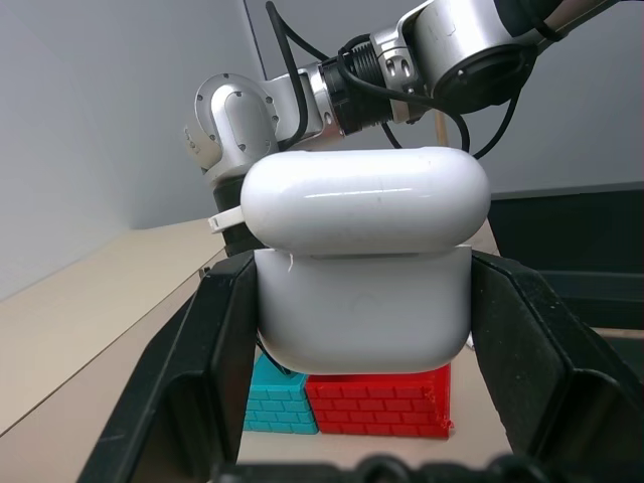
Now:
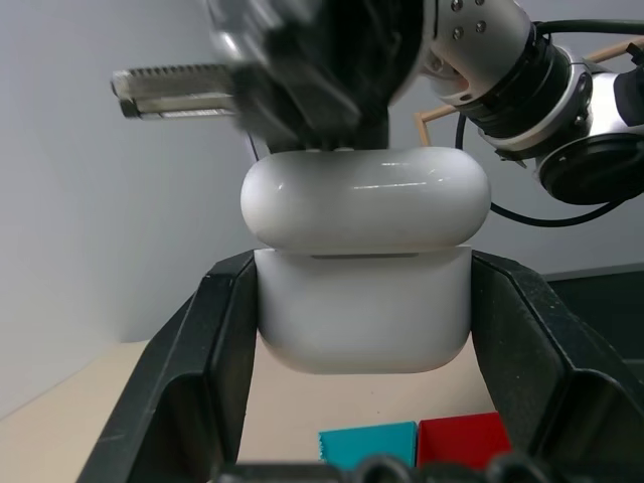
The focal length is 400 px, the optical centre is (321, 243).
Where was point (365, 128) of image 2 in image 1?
moved
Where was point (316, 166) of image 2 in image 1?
moved
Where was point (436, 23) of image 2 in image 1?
out of view
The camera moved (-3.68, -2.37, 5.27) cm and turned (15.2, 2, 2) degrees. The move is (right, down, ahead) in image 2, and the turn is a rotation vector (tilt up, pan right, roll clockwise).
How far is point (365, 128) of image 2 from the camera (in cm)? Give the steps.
Match in image 1: it moved, so can't triangulate
Depth ~ 7.5 cm
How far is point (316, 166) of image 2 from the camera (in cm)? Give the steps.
Match in image 1: it moved, so can't triangulate
Depth ~ 7.6 cm
